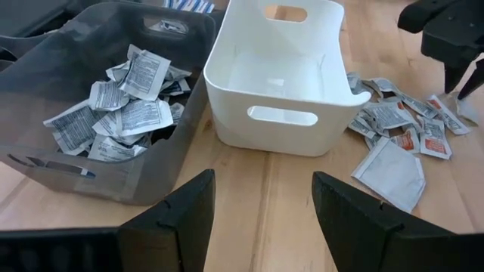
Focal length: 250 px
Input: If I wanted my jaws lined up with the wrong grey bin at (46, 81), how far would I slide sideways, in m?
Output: Left by 0.197 m.
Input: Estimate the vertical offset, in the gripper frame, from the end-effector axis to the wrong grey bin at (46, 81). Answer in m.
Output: Up by 0.028 m.
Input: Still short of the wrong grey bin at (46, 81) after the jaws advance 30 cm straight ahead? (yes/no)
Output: No.
